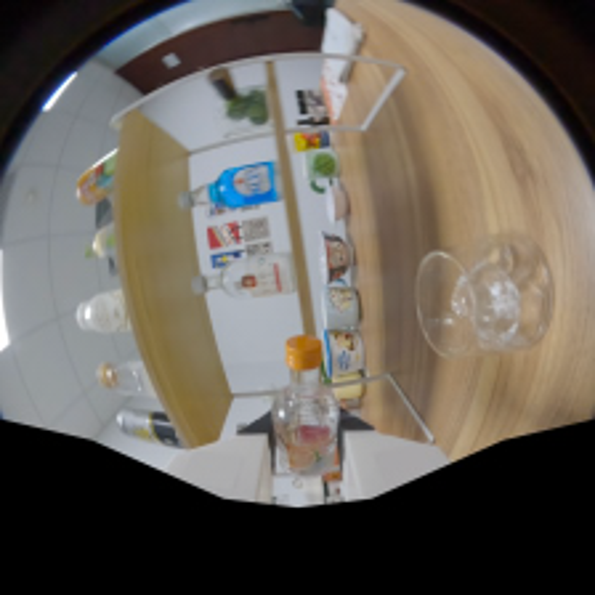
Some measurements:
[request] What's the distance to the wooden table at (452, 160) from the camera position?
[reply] approximately 14.7 centimetres
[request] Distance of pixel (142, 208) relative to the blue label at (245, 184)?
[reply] approximately 13.5 centimetres
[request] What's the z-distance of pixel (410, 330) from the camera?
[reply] approximately 31.9 centimetres
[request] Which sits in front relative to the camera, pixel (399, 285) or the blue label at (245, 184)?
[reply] the blue label at (245, 184)
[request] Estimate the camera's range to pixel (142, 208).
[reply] approximately 20.3 centimetres
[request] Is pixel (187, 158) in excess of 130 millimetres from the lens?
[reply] yes
